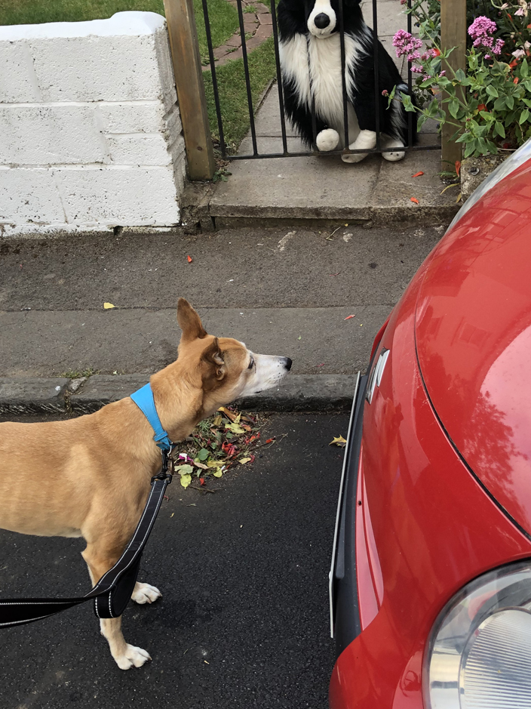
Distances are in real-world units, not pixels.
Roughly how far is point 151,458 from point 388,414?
1125 mm

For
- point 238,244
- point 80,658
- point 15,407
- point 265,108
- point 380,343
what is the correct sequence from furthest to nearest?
point 265,108 → point 238,244 → point 15,407 → point 80,658 → point 380,343

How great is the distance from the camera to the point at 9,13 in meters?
8.23

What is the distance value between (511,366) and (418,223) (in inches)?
132

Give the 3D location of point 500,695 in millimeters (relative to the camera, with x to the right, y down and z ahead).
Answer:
(370, 535, 1206)

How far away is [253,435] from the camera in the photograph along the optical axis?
3.50 m

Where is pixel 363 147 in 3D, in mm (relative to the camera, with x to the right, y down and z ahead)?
(644, -1363, 4927)

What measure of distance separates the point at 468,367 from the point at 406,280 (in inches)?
109

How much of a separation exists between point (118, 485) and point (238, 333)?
163 cm

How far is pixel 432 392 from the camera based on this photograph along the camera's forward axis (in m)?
1.50

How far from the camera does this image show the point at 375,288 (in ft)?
13.7

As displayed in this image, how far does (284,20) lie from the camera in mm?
4614

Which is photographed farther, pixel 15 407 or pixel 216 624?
pixel 15 407

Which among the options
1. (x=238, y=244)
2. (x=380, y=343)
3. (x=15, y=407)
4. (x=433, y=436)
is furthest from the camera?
(x=238, y=244)

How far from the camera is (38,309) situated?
4.45m

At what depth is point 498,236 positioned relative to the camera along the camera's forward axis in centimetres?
177

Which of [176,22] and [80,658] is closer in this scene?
[80,658]

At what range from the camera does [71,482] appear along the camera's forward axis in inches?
96.1

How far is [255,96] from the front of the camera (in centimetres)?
614

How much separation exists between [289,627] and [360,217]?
8.96ft

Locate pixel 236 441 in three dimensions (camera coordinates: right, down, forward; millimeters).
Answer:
(-132, 395, 3483)

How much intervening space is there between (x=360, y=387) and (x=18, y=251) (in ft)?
11.1
